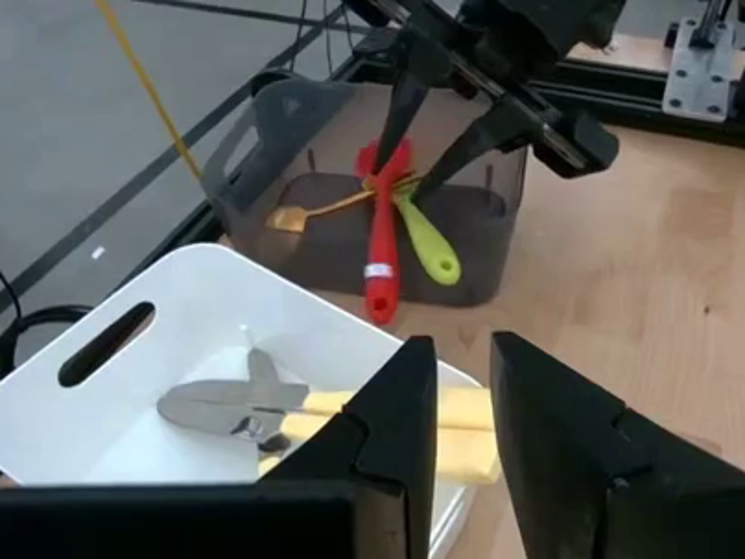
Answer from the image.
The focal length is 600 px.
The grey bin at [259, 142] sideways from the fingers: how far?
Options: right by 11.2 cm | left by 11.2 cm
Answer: left by 11.2 cm
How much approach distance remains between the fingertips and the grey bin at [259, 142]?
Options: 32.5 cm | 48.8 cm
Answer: 32.5 cm
